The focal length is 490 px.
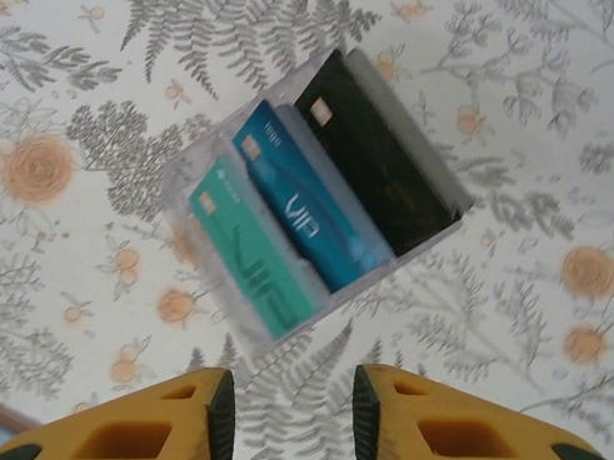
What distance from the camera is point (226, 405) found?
0.088m

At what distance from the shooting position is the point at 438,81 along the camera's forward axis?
29.1 cm

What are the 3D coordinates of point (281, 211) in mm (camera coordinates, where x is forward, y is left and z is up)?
(242, 12, 9)

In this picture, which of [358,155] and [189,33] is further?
[189,33]

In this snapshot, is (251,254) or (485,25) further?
(485,25)

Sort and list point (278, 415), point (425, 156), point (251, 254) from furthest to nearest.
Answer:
point (278, 415)
point (251, 254)
point (425, 156)

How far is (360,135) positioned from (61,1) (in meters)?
0.220

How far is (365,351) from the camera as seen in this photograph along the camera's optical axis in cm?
26.9

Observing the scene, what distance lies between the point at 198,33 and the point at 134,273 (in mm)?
150

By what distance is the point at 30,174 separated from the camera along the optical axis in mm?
284

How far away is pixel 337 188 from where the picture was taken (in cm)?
22.0

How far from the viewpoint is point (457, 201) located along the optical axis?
20.5cm

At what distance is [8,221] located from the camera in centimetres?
28.1

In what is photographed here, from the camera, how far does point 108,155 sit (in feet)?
0.937

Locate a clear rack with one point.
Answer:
(440, 194)

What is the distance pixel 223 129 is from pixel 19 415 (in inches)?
7.53

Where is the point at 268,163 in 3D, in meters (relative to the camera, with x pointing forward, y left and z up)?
(0.238, 0.019, 0.033)

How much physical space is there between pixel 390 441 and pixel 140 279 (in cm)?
23.4
